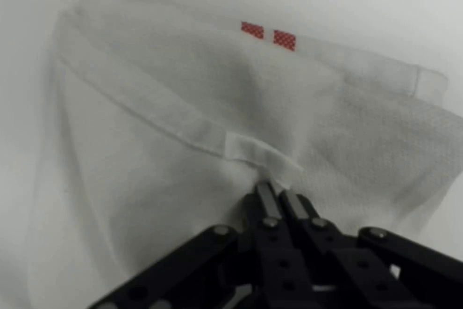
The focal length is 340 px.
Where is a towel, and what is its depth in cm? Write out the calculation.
Pixel: (210, 103)
Edge pixels: (42, 151), (440, 200)
Size in the image = sqrt((440 - 42)**2 + (200 - 151)**2) = 401 px
Real size ~ 20.0 cm
Depth = focal length * real size / size in the image = 340 * 20.0 / 401 = 17.0 cm
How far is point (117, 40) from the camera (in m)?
0.16
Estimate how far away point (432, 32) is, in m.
0.17
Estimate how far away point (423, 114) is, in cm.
16.2
